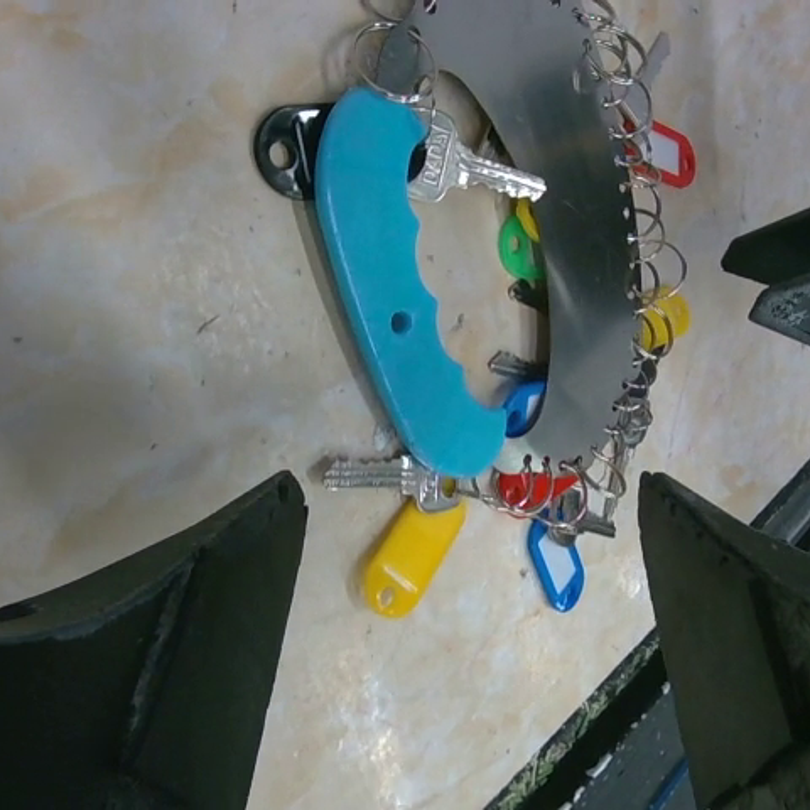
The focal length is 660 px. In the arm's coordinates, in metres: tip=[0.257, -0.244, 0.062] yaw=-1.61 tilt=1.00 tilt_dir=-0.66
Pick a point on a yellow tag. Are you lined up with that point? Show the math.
Yellow tag: at (419, 539)
Going straight down, the gripper lands at: (353, 458)
Offset right in the picture ≈ 0.021 m
Offset up in the picture ≈ -0.027 m
Picture right, in the arm's axes = (cos(yaw), sin(yaw)) = (cos(-1.61), sin(-1.61)) = (-0.039, -0.999)
Picture up, in the arm's axes = (-sin(yaw), cos(yaw)) = (0.999, -0.039)
Move = offset right × picture right + offset up × picture up = 0.021 × (-0.039, -0.999) + (-0.027) × (0.999, -0.039) = (-0.028, -0.020) m
Target = tip + move = (0.257, -0.244) + (-0.028, -0.020) = (0.229, -0.264) m
Distance to move = √((-0.028)² + (-0.020)²) = 0.034 m
Lined up (within 0.02 m)? 0.034 ≥ 0.02, so no
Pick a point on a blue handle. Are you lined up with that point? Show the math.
Blue handle: at (449, 431)
Going straight down, the gripper lands at: (353, 458)
Offset right in the picture ≈ 0.029 m
Offset up in the picture ≈ 0.006 m
Picture right, in the arm's axes = (cos(yaw), sin(yaw)) = (cos(-1.61), sin(-1.61)) = (-0.039, -0.999)
Picture up, in the arm's axes = (-sin(yaw), cos(yaw)) = (0.999, -0.039)
Move = offset right × picture right + offset up × picture up = 0.029 × (-0.039, -0.999) + 0.006 × (0.999, -0.039) = (0.005, -0.029) m
Target = tip + move = (0.257, -0.244) + (0.005, -0.029) = (0.262, -0.273) m
Distance to move = √(0.005² + (-0.029)²) = 0.029 m
Lined up (within 0.02 m)? 0.029 ≥ 0.02, so no
